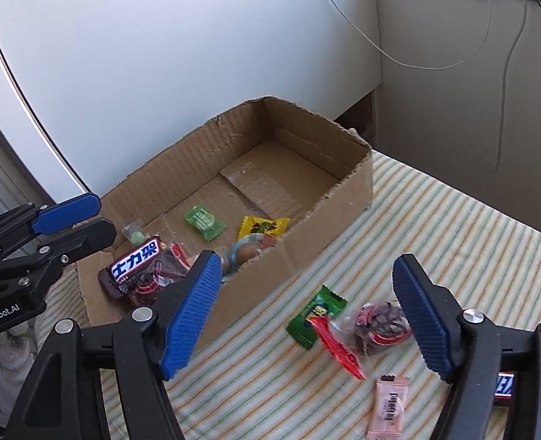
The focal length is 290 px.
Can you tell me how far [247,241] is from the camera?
9.72 inches

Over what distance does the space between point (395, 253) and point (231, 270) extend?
0.14m

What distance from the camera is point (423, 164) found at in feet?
2.11

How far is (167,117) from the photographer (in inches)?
13.06

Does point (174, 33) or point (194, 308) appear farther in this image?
point (174, 33)

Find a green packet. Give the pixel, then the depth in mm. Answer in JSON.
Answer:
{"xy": [319, 310], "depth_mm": 203}

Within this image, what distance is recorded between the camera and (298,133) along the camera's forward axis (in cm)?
29.4

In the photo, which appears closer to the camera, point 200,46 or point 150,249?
point 150,249

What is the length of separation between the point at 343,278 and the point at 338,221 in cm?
4.6

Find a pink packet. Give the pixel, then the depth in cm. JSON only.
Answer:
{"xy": [389, 407], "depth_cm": 14.9}

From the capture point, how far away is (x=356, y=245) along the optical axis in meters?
0.23

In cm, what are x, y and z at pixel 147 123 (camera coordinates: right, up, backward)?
(-15.4, 11.2, -31.8)

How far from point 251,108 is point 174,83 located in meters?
0.11

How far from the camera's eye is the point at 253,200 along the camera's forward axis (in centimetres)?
28.4

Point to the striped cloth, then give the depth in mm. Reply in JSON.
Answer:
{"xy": [468, 242], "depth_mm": 199}

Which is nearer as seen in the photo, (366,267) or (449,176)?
(366,267)

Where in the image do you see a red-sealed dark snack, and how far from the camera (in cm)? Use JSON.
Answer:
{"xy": [381, 325], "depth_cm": 16.1}

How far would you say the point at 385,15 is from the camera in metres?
0.44

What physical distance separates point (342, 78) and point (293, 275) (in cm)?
43.5

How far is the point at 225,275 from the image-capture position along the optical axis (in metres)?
0.24

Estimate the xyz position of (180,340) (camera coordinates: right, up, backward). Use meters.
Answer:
(-0.027, -0.036, -0.077)
